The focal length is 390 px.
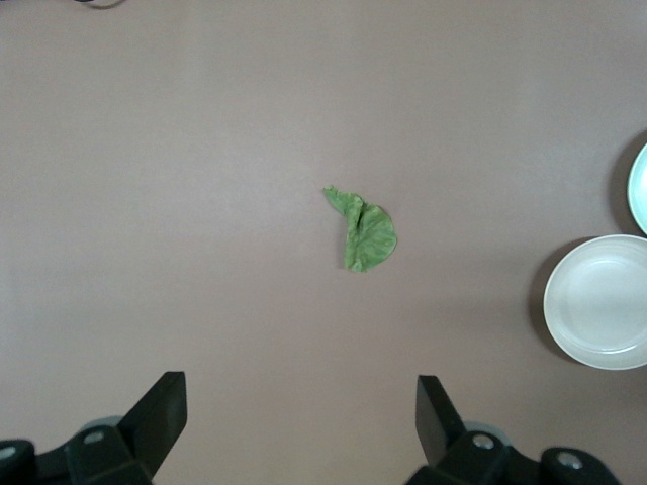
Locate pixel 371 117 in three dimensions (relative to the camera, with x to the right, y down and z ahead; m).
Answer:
(0.069, -0.198, 0.600)

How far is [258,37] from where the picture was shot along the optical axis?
610mm

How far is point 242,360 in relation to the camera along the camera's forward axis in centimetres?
65.7

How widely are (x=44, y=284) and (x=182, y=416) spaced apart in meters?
0.701

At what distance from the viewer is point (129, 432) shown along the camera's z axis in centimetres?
11.3

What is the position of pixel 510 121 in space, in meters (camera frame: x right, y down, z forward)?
(0.272, -0.186, 0.577)

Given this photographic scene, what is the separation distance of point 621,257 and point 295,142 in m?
0.512

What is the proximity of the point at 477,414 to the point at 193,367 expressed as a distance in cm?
47.4

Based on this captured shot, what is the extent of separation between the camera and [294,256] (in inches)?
24.87

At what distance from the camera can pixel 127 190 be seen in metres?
0.655

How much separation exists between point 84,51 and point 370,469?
84.2cm

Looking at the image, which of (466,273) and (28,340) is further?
(28,340)

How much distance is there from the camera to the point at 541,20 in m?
0.562

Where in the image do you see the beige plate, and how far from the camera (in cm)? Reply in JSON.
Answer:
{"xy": [602, 301], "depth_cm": 57.4}

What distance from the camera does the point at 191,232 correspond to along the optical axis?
25.54 inches

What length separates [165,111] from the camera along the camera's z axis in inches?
25.08

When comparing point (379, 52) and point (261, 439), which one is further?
point (261, 439)

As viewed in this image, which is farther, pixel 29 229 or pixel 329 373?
pixel 29 229
